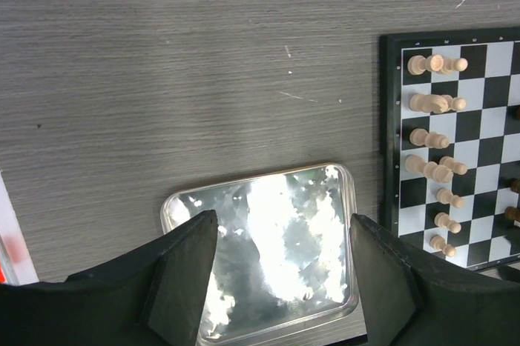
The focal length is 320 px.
Prompt: From the camera's view, to reach the silver tray at column 282, row 289, which way must the board at column 518, row 74 travel horizontally?
Response: left

Prompt: If the gripper moves 500 millimeters forward, will its fingertips undershoot the board at column 518, row 74? Write 1 for yes and 0 for no.
Response: 0

Prompt: In this photo, would you say the silver tray at column 282, row 289 is down or up from the board at column 518, row 74?
Response: down

